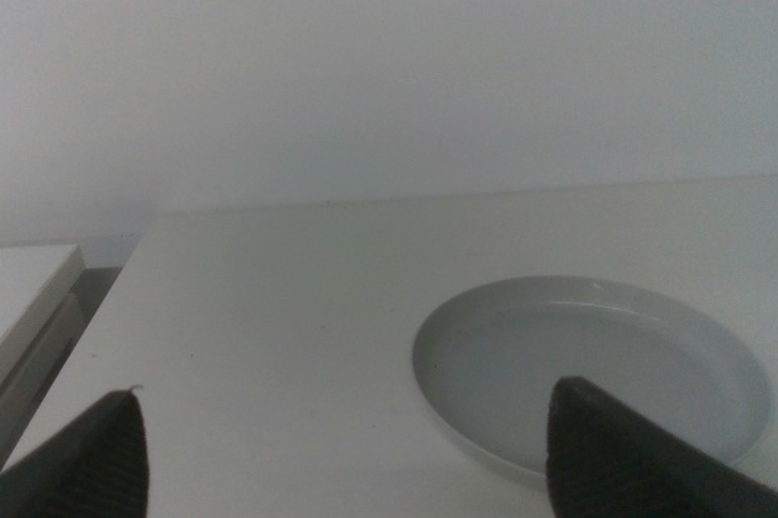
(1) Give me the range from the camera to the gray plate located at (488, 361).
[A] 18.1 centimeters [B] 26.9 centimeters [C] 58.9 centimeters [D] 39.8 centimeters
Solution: D
